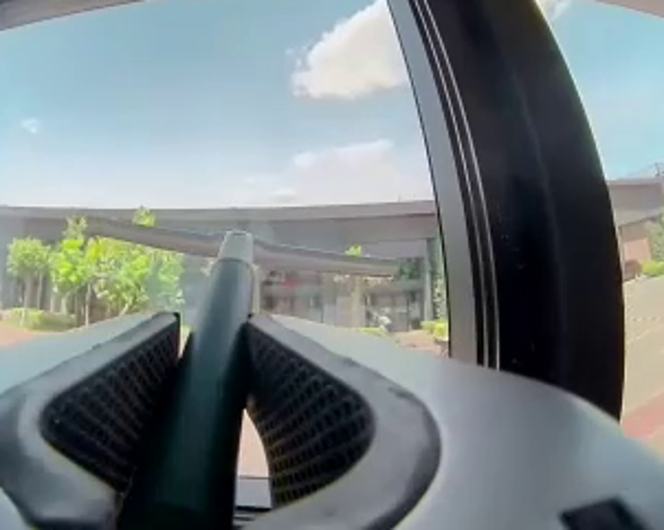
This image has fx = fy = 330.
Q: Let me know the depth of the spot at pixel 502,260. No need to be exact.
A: roughly 30 centimetres
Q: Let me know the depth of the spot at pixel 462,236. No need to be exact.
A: roughly 34 centimetres
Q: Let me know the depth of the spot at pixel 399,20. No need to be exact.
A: roughly 37 centimetres
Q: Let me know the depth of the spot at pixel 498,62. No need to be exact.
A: roughly 29 centimetres
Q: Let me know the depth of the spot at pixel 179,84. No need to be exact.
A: roughly 34 centimetres
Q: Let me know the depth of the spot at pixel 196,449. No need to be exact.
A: roughly 8 centimetres
